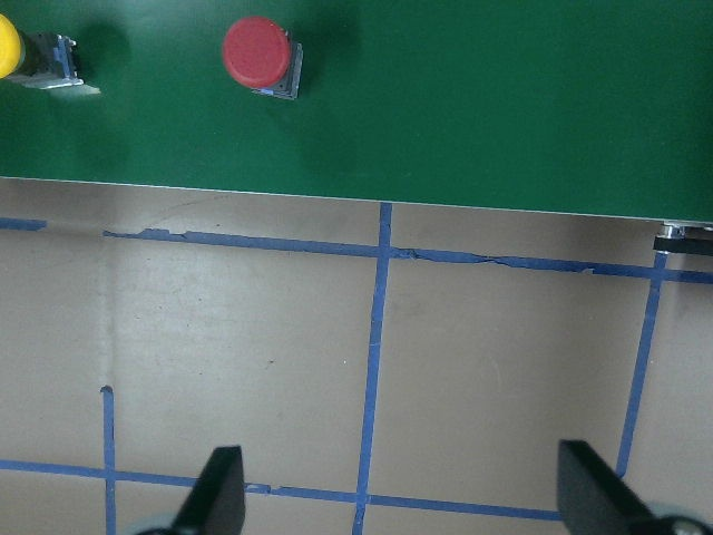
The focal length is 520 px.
> Which word, right or left, makes 'the yellow button at (11,45) is not to the ___ of the gripper' false from the camera's view?
left
> Sorting the yellow button at (11,45) and the red button at (256,45) by pixel x in ascending order, which comes first, the red button at (256,45) or the yellow button at (11,45)?
the yellow button
